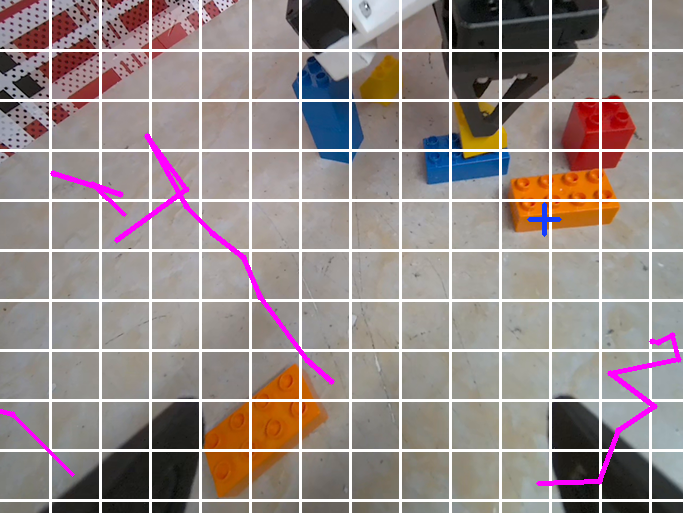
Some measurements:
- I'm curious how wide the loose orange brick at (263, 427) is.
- 3.3 cm.
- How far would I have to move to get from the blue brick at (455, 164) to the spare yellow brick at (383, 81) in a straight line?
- 11.4 cm.
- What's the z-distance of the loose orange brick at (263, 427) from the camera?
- 20.1 cm.
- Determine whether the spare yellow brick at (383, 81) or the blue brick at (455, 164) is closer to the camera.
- The blue brick.
